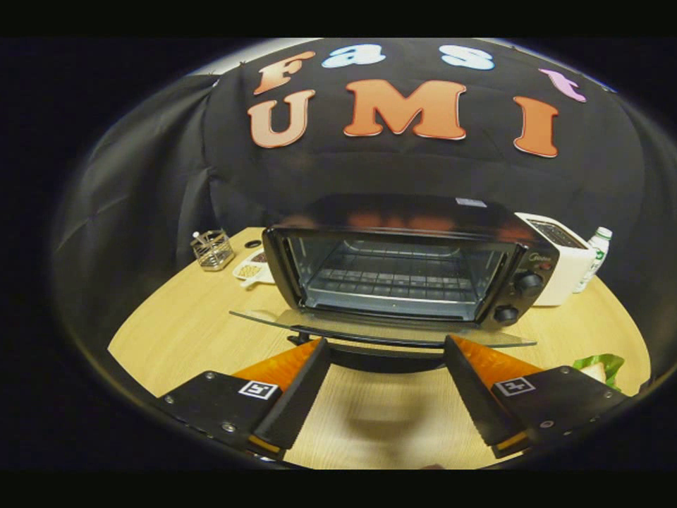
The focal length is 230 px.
**Is it pixel <216, 366> or the white toaster at <563, 257> that's farther from the camera?**
pixel <216, 366>

**I'm checking: pixel <260, 373> further than 20 cm from the camera?**
no

**I'm trying to figure out if pixel <345, 420> or pixel <460, 351> is closer to the camera. Which?**
pixel <460, 351>

